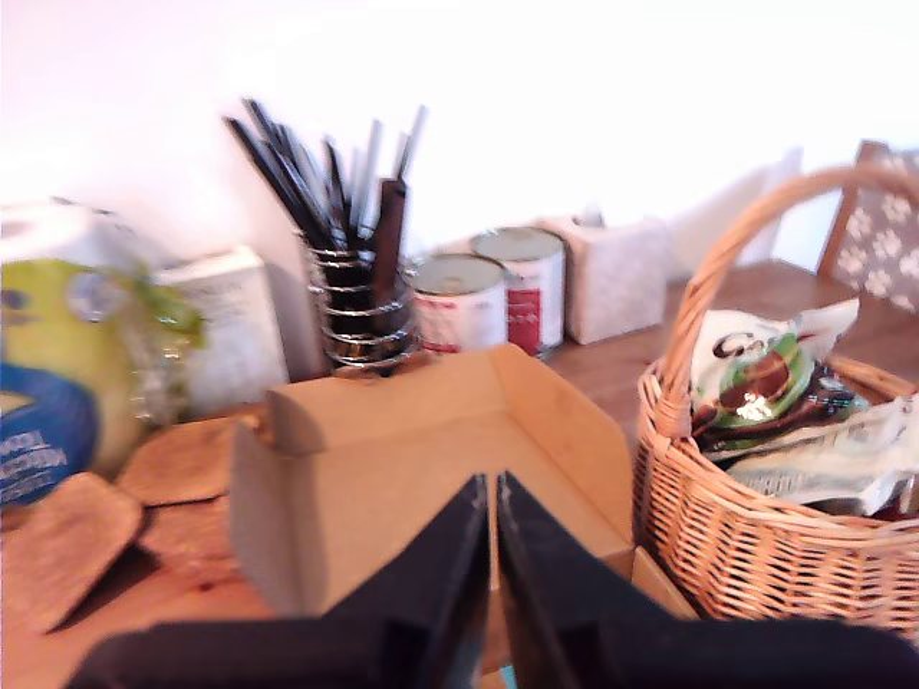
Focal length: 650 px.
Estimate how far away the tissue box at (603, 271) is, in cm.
74.2
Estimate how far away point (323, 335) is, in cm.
60.0
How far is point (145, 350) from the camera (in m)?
0.519
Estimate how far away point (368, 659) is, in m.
0.054
